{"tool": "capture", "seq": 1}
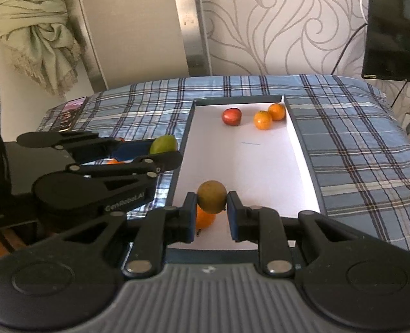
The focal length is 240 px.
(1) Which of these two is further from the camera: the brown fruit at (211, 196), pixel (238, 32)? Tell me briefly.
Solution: Looks like pixel (238, 32).
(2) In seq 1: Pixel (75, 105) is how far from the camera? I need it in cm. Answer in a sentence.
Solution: It's about 59.5 cm away.
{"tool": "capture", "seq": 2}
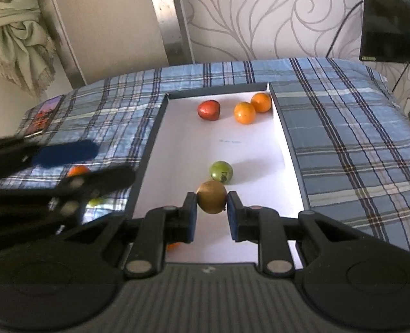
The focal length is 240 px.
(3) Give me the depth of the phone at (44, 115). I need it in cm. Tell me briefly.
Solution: 50.5 cm or so.
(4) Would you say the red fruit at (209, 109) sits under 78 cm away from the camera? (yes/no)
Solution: yes
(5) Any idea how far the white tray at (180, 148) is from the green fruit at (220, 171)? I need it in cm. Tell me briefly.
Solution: Just about 9.8 cm.
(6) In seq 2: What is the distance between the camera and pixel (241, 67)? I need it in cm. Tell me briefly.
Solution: Somewhere near 45.8 cm.
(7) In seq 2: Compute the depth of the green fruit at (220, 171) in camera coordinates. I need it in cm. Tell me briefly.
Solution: Somewhere near 26.2 cm.
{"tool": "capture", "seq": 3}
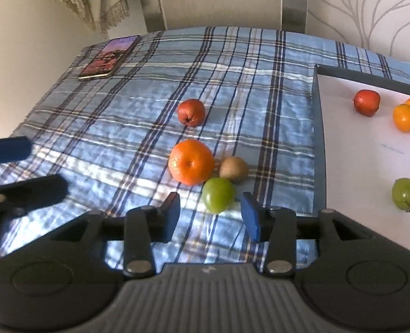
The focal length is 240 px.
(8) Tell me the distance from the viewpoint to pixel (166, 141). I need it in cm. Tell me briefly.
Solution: Approximately 25.5 cm.
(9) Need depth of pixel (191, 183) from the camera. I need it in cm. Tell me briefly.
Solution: Approximately 20.4 cm.
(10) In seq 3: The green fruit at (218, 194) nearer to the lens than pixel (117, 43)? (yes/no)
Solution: yes
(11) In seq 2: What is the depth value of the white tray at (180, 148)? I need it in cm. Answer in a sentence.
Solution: I'd estimate 33.9 cm.
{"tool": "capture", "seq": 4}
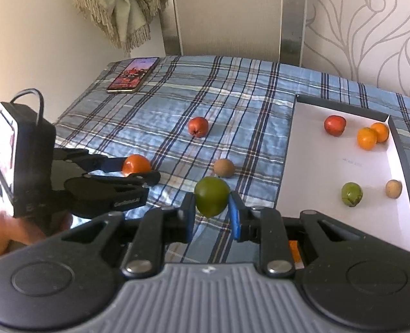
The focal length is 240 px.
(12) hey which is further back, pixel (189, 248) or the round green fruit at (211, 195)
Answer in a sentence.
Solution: Pixel (189, 248) is farther.
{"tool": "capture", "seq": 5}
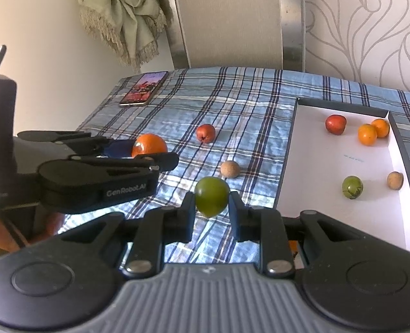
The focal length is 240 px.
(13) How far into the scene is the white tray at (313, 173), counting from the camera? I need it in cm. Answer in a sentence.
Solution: It's about 30.0 cm away.
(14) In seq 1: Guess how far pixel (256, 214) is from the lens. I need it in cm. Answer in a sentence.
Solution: It's 9.8 cm away.
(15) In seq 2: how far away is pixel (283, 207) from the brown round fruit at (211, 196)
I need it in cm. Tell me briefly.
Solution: Roughly 14.4 cm.
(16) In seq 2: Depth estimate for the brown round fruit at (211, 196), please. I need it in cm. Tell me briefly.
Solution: 13.2 cm or so.
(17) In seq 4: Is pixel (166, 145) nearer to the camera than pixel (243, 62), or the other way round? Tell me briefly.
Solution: Pixel (166, 145), by the look of it.
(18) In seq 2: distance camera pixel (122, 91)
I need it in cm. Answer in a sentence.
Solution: I'd say 48.5 cm.
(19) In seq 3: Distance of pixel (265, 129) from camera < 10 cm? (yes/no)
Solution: no
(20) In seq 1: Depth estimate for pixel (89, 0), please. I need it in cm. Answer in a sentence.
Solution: It's 50.1 cm away.
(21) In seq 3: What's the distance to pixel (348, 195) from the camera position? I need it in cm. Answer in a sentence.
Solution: The camera is 18.4 cm from pixel (348, 195).
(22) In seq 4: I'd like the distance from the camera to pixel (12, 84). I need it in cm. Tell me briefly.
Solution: Close to 39.0 cm.
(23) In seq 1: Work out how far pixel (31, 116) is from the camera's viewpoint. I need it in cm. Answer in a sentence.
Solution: It's roughly 59.0 cm from the lens.
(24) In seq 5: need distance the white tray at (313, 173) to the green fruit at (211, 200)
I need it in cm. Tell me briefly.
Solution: 20.9 cm or so.
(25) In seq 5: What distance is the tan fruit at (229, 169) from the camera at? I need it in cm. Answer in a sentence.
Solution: It's about 31.4 cm away.
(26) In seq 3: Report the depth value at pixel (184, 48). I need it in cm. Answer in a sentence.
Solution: Its depth is about 38.3 cm.
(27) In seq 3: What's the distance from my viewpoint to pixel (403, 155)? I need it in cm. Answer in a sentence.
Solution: I'd estimate 19.8 cm.
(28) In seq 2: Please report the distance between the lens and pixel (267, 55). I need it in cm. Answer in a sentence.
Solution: Pixel (267, 55) sits about 58.7 cm away.
